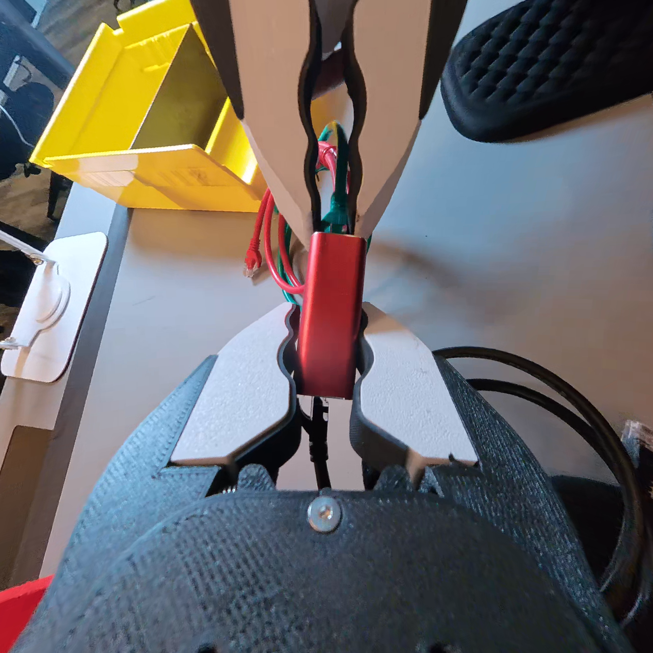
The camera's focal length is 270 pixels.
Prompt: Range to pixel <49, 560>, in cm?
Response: It's about 29.1 cm away.

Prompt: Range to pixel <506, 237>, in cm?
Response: Roughly 21.2 cm.

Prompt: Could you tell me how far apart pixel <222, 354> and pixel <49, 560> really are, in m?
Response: 0.404 m or so.

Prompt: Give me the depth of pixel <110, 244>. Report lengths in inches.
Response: Roughly 16.0 in.

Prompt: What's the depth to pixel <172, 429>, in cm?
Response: Looks like 6.9 cm.

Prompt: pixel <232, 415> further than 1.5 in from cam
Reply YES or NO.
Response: YES

